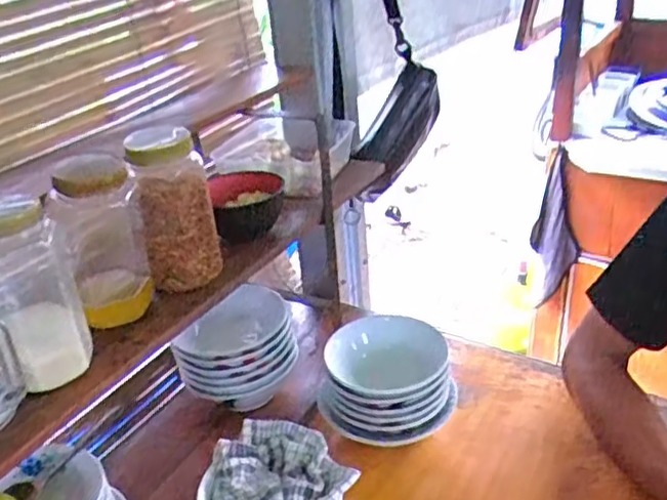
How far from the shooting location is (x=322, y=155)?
82.2 cm

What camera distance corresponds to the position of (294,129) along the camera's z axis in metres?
0.947

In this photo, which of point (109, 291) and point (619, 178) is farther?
point (619, 178)

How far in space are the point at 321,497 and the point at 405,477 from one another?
0.145 meters

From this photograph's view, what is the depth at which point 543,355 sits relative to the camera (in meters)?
1.980

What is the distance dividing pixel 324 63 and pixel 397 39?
0.408 feet

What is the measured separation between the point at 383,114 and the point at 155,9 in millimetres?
331

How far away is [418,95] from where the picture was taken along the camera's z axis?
3.012ft

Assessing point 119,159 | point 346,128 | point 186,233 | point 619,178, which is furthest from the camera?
point 619,178

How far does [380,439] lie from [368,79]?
55.8 centimetres

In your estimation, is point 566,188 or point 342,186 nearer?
point 342,186

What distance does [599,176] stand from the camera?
1.582 meters

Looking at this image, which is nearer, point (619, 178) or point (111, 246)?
point (111, 246)

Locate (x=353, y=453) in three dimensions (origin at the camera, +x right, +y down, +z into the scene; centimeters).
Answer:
(2.5, 24.6, 82.9)

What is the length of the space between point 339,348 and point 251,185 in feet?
0.745

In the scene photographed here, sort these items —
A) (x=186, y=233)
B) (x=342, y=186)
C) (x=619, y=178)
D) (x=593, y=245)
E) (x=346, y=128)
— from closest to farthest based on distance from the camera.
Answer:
(x=186, y=233) < (x=346, y=128) < (x=342, y=186) < (x=619, y=178) < (x=593, y=245)

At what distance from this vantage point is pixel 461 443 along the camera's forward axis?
2.885 feet

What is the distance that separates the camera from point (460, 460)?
0.860 m

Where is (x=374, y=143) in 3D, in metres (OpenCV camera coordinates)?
(0.060, -0.154, 0.996)

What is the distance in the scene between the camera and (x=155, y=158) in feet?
2.065

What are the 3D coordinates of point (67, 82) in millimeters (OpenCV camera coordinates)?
(-329, -207, 847)

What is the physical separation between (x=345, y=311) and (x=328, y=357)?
0.246 meters

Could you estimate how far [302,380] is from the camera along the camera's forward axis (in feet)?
3.483
